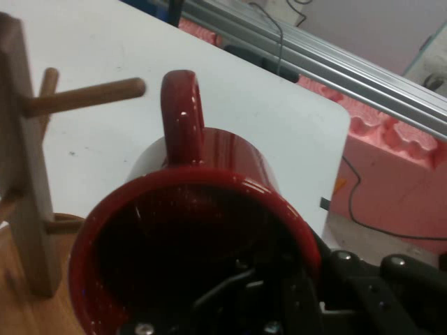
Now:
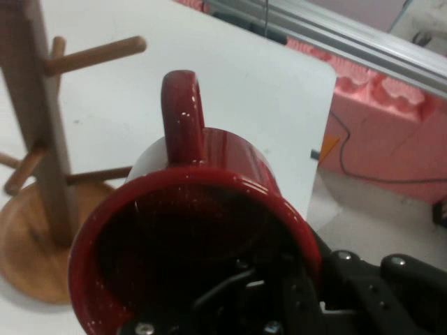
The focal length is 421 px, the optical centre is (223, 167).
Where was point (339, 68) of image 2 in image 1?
[350, 108]
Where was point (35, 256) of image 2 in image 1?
[9, 304]
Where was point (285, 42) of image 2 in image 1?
[296, 80]
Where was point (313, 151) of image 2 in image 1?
[323, 200]
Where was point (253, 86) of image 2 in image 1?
[263, 124]
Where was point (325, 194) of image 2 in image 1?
[330, 239]
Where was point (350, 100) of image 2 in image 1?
[361, 142]
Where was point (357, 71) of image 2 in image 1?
[369, 113]
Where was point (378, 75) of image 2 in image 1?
[390, 118]
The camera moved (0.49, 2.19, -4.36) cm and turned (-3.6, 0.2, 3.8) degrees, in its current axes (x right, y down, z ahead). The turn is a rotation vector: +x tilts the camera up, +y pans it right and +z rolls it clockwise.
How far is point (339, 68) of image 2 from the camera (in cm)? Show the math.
Same point in image 1: (350, 108)
Lens distortion: small
With the camera's turn undone = (350, 108) rotated by (3.6, -0.2, -3.8) degrees = (345, 72)
Shift in x = 345 - 339 = 6 px, too small to triangulate
Depth by eye: about 109.5 cm
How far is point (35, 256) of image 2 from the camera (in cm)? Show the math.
Same point in image 1: (9, 304)
Lens distortion: small
With the camera's turn undone = (9, 304) rotated by (3.6, -0.2, -3.8) degrees = (20, 289)
Shift in y = 289 - 256 = 33 px
Pixels from centre = 289 - 167 = 122 px
Depth = (focal length * move down - pixels from centre * move ahead) / shift = (421 * 2.19 - 122 * (-4.36)) / 33 = (921.99 - (-531.92)) / 33 = 1453.91 / 33 = 44.1 cm
